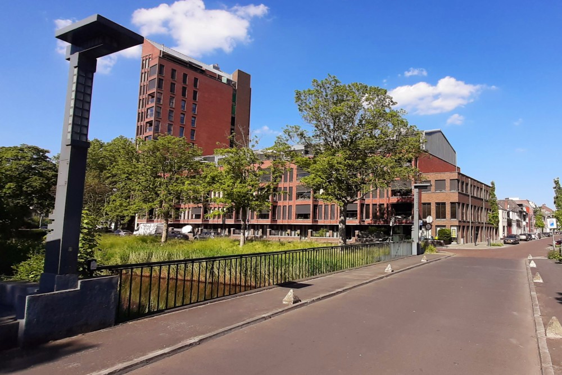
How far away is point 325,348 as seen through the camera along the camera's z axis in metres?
5.78

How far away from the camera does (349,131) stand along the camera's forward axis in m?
29.5

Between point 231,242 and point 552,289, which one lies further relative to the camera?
point 231,242

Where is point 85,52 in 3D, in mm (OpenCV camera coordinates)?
(-3361, -2315, 6230)

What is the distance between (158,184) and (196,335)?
1027 inches

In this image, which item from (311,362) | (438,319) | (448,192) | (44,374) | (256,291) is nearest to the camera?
(44,374)

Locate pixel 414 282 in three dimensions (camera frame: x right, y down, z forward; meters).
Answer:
(4.81, 3.42, 13.08)

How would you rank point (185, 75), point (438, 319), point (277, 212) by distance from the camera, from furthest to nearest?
point (185, 75) > point (277, 212) > point (438, 319)

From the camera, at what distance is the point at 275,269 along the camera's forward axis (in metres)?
13.8

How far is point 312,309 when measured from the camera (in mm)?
8500

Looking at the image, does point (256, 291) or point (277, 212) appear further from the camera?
point (277, 212)

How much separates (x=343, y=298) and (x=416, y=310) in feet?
6.36

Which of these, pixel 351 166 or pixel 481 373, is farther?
pixel 351 166

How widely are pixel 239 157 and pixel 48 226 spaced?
2141cm

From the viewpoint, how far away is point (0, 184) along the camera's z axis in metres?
12.8

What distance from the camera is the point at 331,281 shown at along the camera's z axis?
12.1 metres

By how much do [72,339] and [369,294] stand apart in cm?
763

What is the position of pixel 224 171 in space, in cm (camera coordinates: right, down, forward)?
(-422, -122, 2709)

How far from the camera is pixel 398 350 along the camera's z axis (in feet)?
18.9

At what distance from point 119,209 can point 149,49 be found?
188 ft

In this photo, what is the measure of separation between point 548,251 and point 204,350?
1691 inches

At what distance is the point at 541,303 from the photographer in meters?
9.97

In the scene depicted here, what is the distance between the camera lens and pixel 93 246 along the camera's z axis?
22.9 feet
